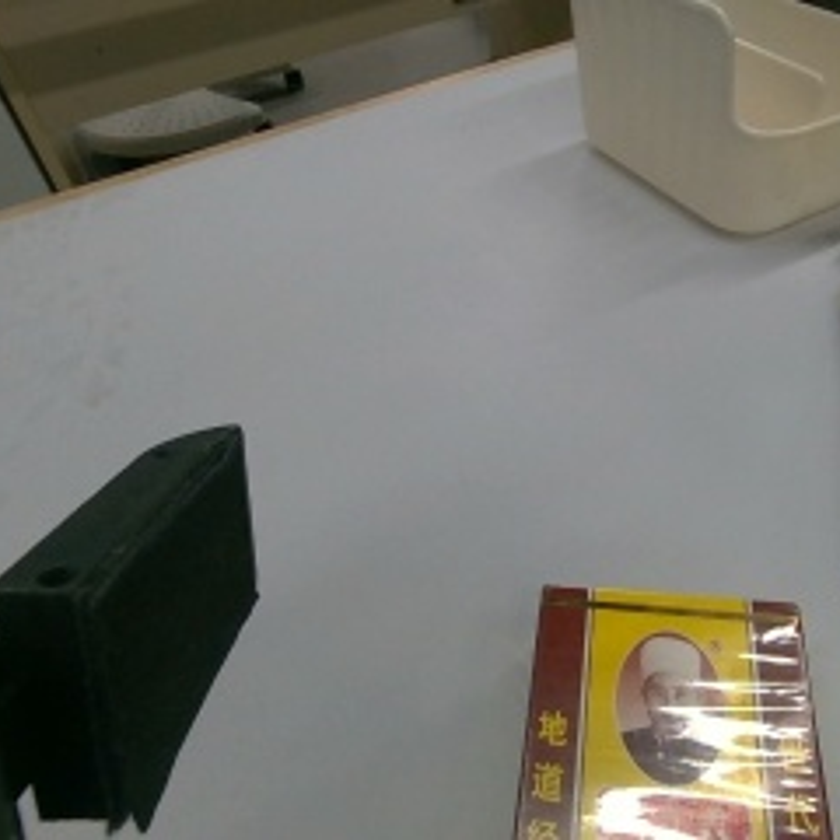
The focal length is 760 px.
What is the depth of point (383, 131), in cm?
42.9
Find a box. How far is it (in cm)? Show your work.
Pixel: (670, 733)
Edges: (530, 714), (810, 714)
Size in pixels = 810 − 530 = 280 px
Actual size ≈ 5.7 cm
Depth = focal length × actual size / size in pixels = 760 × 5.7 / 280 = 15.5 cm
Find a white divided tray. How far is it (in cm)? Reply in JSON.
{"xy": [757, 99], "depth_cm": 30.7}
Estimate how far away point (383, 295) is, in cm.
31.5
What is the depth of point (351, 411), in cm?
26.8
